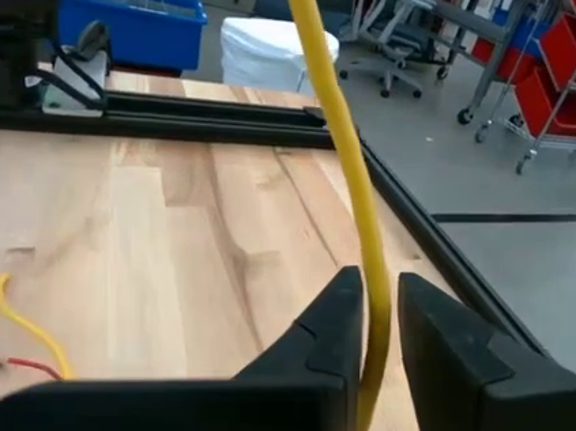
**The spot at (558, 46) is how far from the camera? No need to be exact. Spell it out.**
two hundred forty-four centimetres

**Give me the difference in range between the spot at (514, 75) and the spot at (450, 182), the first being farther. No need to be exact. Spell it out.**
fifty-one centimetres

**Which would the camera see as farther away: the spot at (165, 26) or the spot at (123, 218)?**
the spot at (165, 26)

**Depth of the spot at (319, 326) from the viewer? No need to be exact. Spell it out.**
seven centimetres

